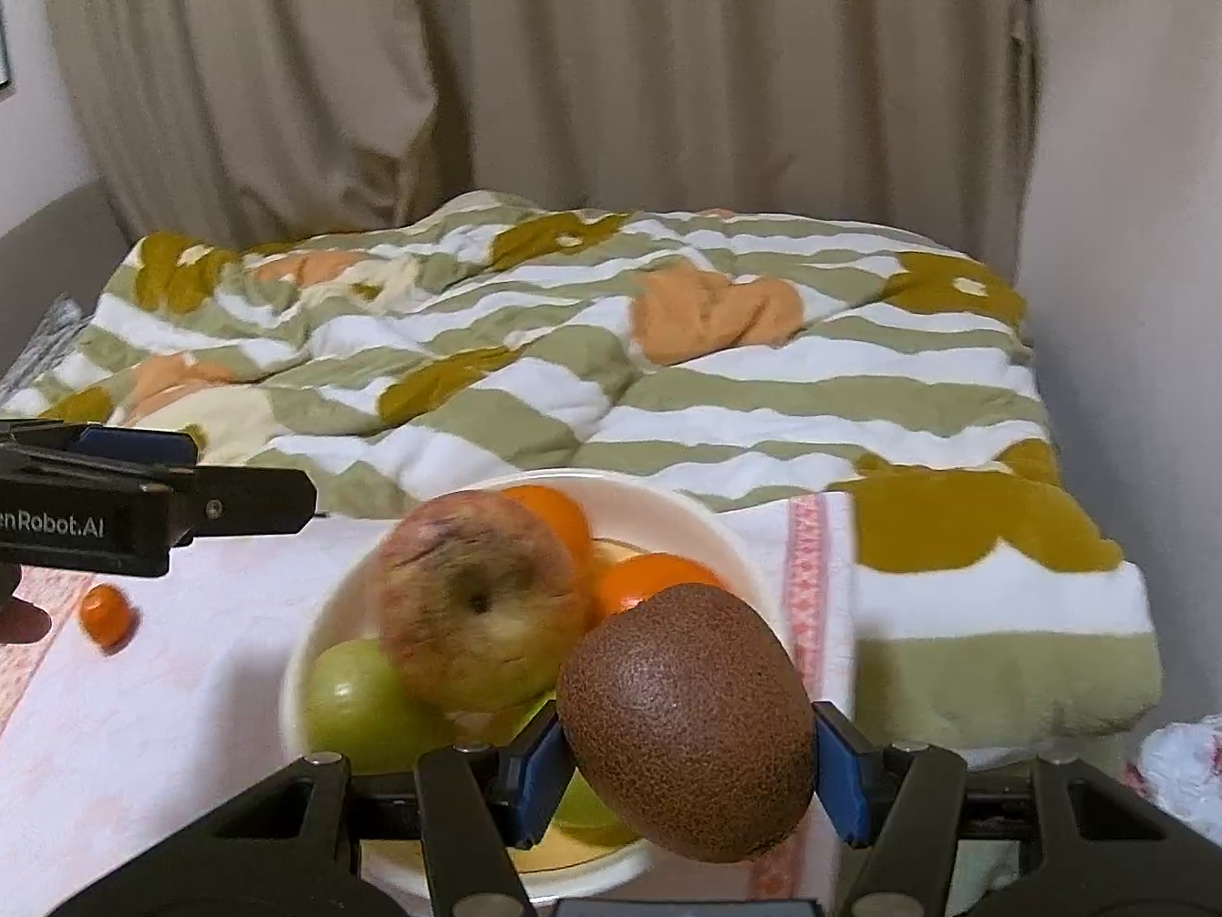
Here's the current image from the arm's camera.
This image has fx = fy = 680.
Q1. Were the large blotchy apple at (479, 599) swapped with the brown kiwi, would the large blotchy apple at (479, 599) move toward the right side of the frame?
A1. yes

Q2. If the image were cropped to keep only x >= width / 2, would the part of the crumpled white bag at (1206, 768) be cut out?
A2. no

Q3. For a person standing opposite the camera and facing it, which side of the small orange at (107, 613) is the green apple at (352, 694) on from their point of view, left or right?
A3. left

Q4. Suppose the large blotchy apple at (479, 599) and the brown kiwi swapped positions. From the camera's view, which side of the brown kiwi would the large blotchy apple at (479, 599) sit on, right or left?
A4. right

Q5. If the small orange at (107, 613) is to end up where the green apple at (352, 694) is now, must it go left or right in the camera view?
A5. right

